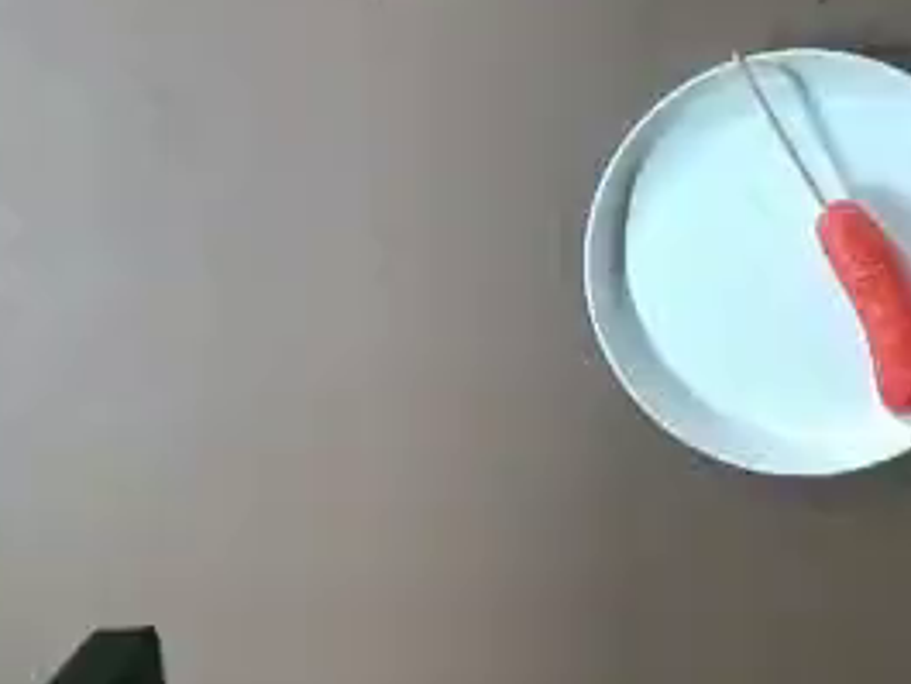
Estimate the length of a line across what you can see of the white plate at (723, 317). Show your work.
Physical size ≈ 18.2 cm
Edges: (804, 49), (804, 472)
Size in pixels = 472 − 49 = 423 px
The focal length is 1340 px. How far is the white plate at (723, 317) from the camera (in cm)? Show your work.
Depth = focal length × physical size ÷ size in pixels = 1340 × 18.2 ÷ 423 = 57.7 cm
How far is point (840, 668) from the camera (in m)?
0.60
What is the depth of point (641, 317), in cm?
58.2
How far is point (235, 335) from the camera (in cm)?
60.2
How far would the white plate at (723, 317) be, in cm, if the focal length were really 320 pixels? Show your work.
Depth = focal length × physical size ÷ size in pixels = 320 × 18.2 ÷ 423 = 13.8 cm
